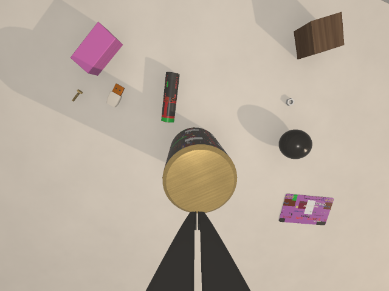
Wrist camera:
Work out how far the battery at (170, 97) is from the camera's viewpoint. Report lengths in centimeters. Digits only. 25.1
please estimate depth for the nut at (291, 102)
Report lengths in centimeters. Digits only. 27.7
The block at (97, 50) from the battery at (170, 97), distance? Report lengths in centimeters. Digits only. 10.0
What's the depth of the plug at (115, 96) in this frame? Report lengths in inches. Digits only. 10.1
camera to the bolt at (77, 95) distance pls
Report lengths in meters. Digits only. 0.257
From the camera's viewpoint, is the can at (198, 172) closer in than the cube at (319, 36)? Yes.
